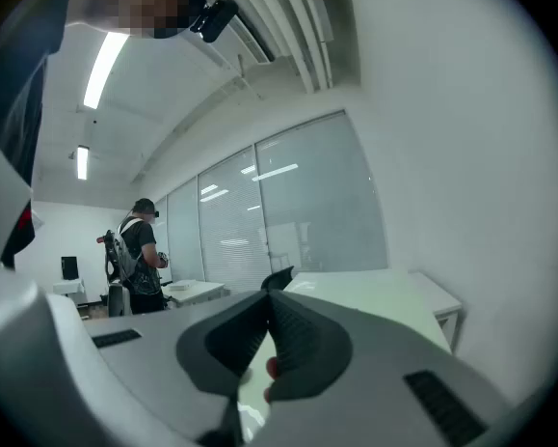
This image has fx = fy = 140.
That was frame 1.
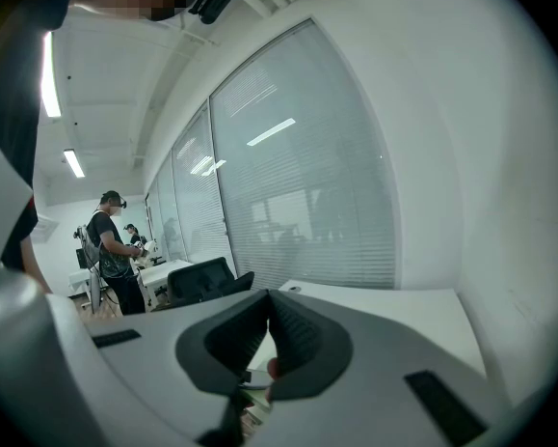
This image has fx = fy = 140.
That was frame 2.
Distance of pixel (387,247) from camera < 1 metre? Yes
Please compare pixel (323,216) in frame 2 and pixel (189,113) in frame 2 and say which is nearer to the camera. Pixel (323,216) in frame 2
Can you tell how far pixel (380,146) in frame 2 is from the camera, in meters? 0.48 metres
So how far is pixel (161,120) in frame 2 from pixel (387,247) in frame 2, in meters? 3.58 metres
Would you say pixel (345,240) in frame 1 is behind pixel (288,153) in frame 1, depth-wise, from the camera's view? No
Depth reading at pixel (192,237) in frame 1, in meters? 2.00 metres
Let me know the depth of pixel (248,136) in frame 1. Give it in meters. 1.62 metres
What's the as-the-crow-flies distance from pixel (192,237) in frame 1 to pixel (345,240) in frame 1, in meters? 2.06 metres
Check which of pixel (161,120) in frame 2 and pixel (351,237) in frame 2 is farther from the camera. Pixel (161,120) in frame 2
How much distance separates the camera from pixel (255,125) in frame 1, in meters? 1.58 metres
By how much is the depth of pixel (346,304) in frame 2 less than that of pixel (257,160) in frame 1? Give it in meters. 1.04 metres
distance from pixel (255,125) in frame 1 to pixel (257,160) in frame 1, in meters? 0.51 metres
